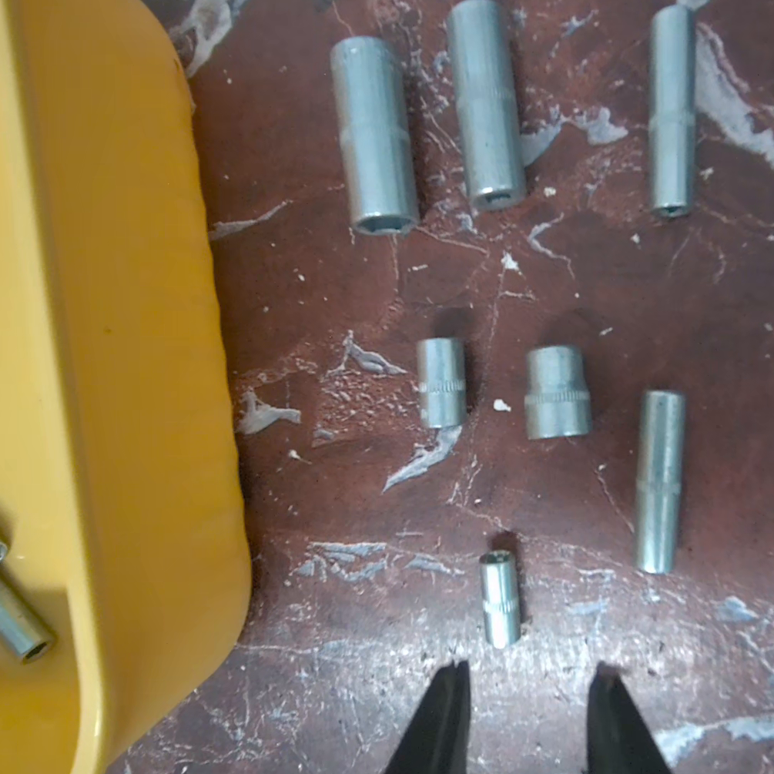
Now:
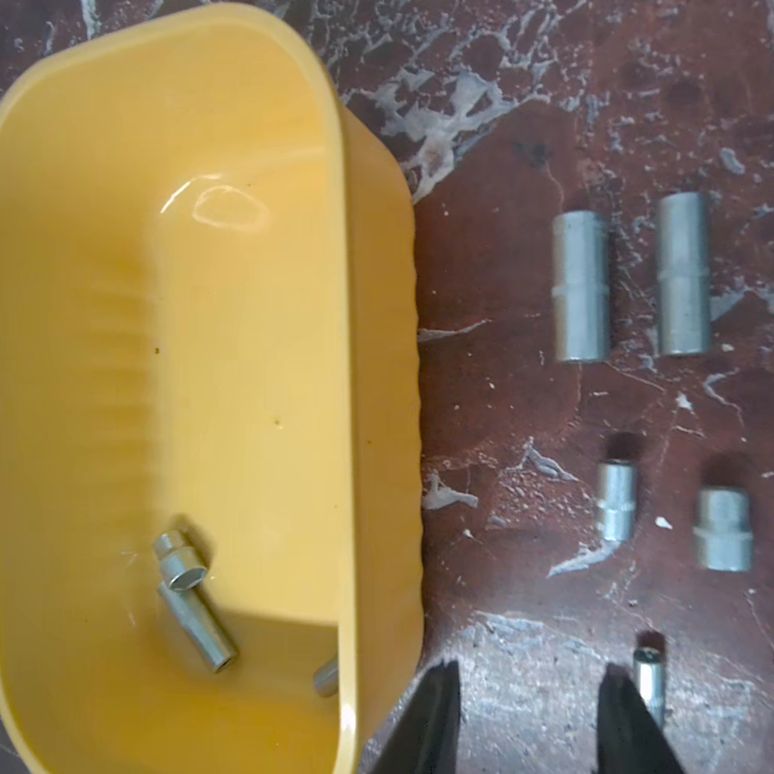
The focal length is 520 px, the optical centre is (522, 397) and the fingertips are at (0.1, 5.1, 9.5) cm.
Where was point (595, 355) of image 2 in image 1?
[397, 212]
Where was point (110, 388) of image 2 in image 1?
out of view
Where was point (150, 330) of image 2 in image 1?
out of view
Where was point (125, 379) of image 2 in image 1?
out of view
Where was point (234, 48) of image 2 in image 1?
out of view
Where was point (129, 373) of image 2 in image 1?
out of view
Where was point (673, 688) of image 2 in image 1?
[530, 591]
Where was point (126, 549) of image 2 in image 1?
out of view
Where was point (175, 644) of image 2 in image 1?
out of view
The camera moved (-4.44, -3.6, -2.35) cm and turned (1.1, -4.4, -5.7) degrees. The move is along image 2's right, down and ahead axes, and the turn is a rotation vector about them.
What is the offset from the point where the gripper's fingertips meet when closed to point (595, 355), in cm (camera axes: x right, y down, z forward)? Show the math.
Match in image 1: (397, 212)
Lens distortion: small
Without the rotation = (397, 212) rotated by (-1.1, 4.4, 5.7) degrees = (457, 216)
Parallax in y = 216 − 355 = -139 px
Pixels from centre = 216 − 397 = -181 px
Depth = (focal length × move down − pixels from centre × move ahead) ÷ parallax = (520 × (-3.6) − (-181) × (-2.35)) ÷ (-139) = (-1872 − 425.35) ÷ (-139) = -2297.35 ÷ (-139) = 16.5 cm
Right of the camera = (x − centre x) × depth ÷ focal length = (595 − 522) × 16.5 ÷ 520 = 2.3 cm
Down from the camera = (y − centre y) × depth ÷ focal length = (355 − 397) × 16.5 ÷ 520 = -1.3 cm
Offset = (right, down, depth) − fingertips = (2.3, -1.3, 16.5) − (0.1, 5.1, 9.5) = (2.2, -6.4, 7.0) cm
If I closed now, would that point be between the fingertips? no
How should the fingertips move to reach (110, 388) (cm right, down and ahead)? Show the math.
Match in image 1: out of view, so can't triangulate
Depth by eye ≈ 23.3 cm
Right of the camera = (x − centre x) × depth ÷ focal length = (110 − 522) × 23.3 ÷ 520 = -18.5 cm
Down from the camera = (y − centre y) × depth ÷ focal length = (388 − 397) × 23.3 ÷ 520 = -0.4 cm
Offset = (right, down, depth) − fingertips = (-18.5, -0.4, 23.3) − (0.1, 5.1, 9.5) = (-18.6, -5.5, 13.8) cm
If I closed now, would that point be between the fingertips? no
